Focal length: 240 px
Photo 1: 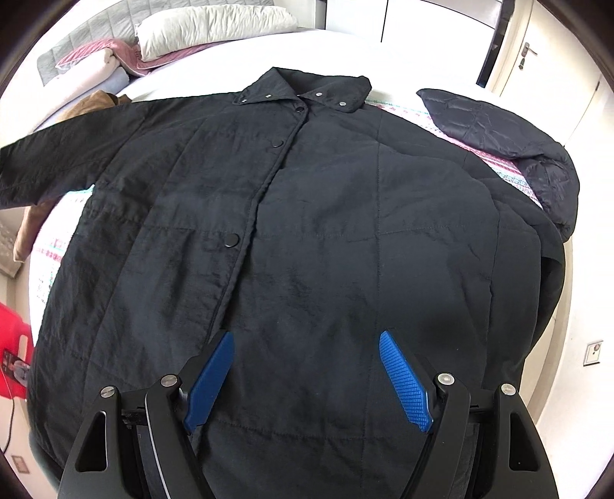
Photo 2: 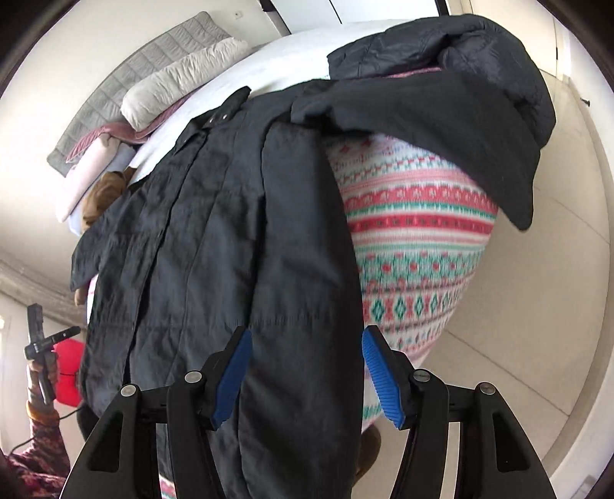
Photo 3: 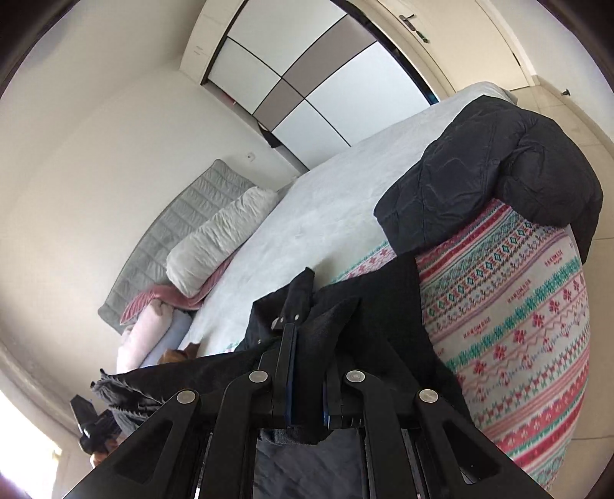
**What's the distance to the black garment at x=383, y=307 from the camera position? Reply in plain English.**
Estimated at 312 millimeters.

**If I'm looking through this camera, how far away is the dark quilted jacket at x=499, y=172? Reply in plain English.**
The camera is 239 millimeters from the dark quilted jacket at x=499, y=172.

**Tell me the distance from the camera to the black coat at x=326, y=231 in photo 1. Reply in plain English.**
It's 215 millimeters away.

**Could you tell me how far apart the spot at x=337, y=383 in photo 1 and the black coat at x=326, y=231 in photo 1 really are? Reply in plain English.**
132 millimeters

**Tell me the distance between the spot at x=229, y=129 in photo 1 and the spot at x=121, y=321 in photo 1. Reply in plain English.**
The distance is about 285 millimeters.

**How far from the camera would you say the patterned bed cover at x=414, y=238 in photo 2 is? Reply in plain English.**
Roughly 174 millimeters from the viewpoint.

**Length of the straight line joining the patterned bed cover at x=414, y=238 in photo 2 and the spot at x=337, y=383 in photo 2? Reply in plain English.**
Somewhere around 122 millimeters.

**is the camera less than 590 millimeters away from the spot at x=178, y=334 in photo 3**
no

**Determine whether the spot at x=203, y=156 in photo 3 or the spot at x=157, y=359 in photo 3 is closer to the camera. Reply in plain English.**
The spot at x=157, y=359 in photo 3 is closer.

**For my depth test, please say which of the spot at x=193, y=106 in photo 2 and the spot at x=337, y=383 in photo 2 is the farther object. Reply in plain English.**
The spot at x=193, y=106 in photo 2 is the farther one.

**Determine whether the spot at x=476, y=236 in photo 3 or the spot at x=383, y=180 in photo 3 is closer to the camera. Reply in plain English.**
Going with the spot at x=476, y=236 in photo 3.

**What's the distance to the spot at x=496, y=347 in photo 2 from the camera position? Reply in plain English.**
It's 413 millimeters away.

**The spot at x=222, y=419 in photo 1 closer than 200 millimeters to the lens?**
yes

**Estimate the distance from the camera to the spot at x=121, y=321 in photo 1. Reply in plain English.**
That's 170 millimeters.

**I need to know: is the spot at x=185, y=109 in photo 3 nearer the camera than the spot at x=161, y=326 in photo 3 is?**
no

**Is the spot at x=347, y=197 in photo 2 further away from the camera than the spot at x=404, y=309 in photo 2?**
yes

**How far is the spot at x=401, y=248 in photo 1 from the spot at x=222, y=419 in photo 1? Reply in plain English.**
Just about 198 millimeters.

